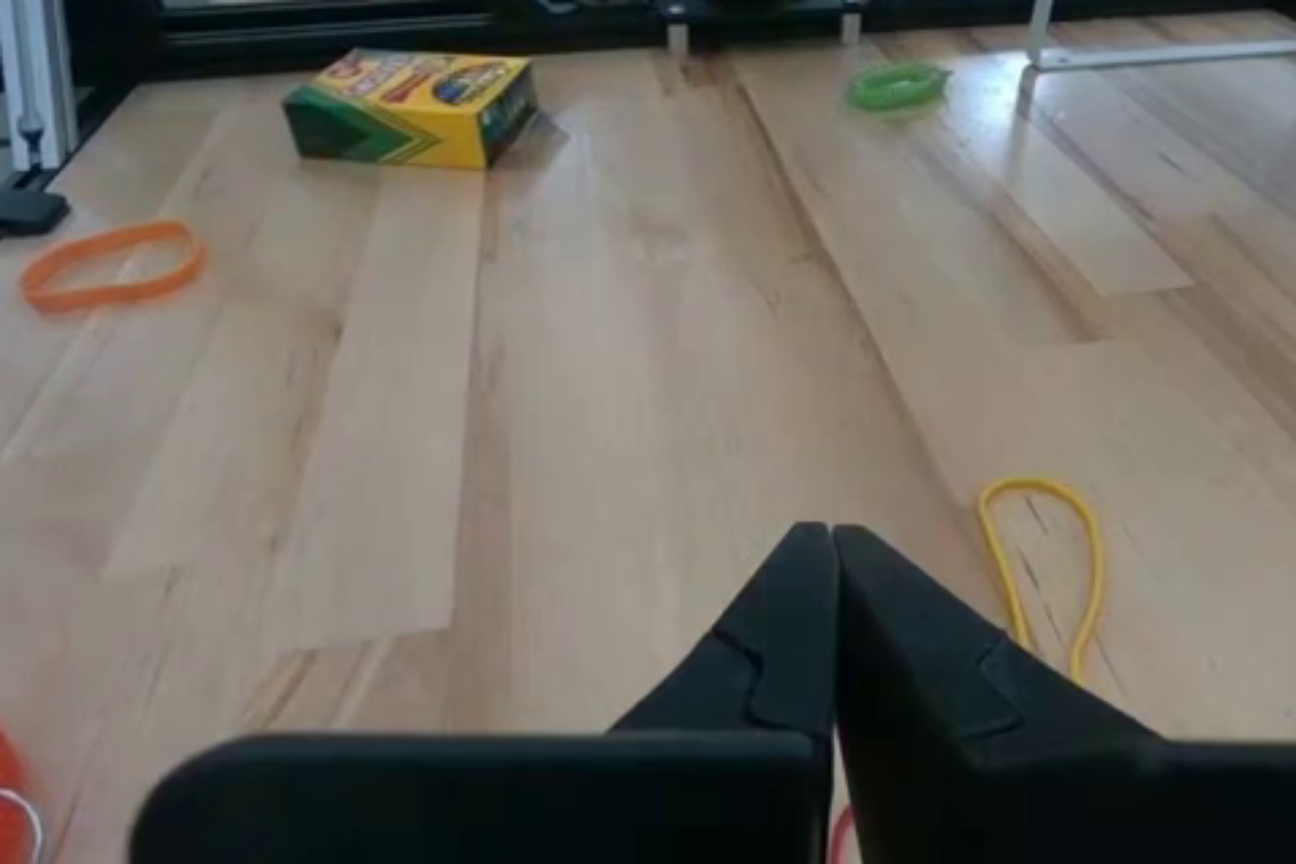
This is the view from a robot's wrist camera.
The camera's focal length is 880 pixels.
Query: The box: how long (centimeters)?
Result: 11.1 cm
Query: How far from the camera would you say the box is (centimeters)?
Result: 40.0 cm
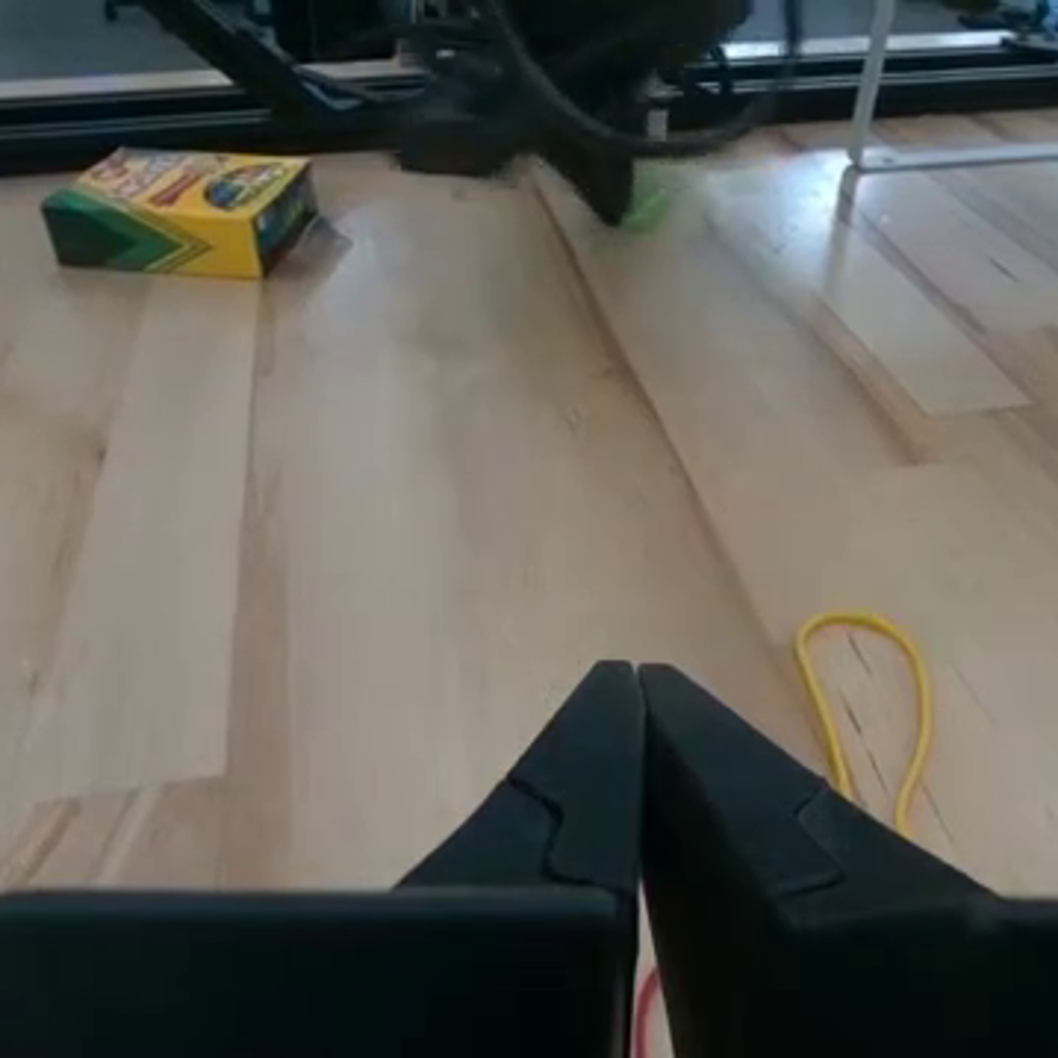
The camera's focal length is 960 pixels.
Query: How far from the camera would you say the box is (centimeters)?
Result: 40.1 cm
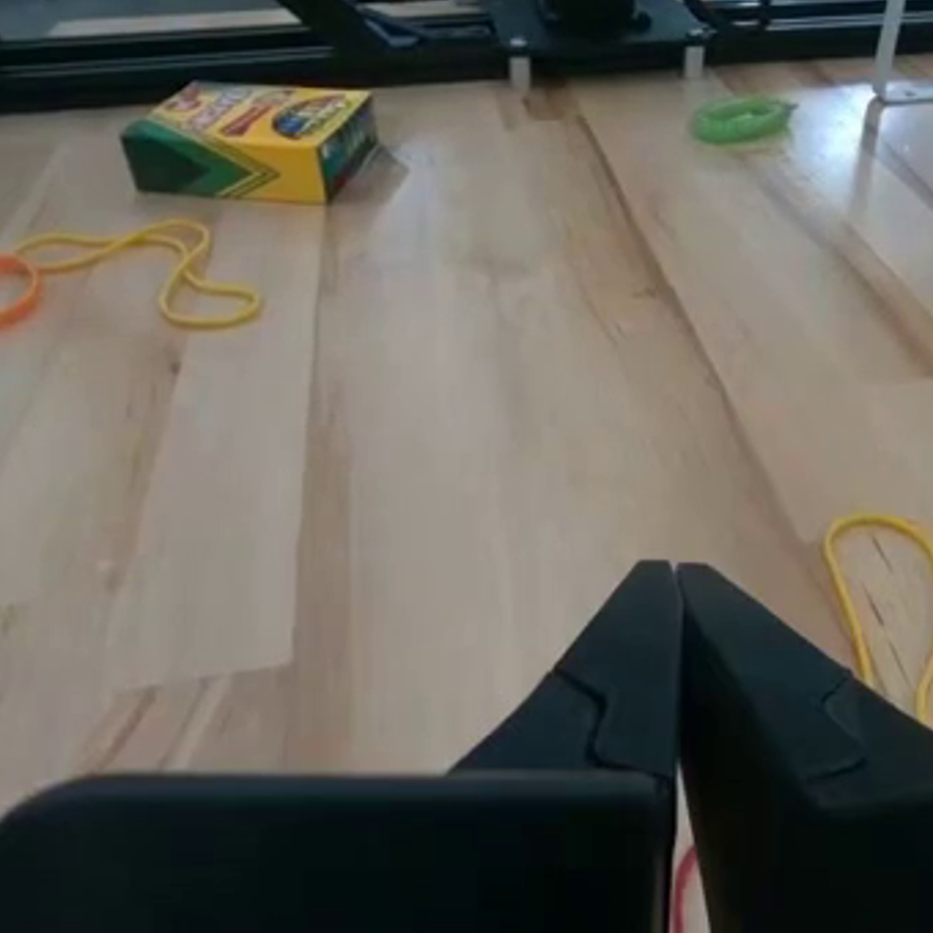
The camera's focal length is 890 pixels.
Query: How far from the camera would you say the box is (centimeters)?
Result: 40.0 cm
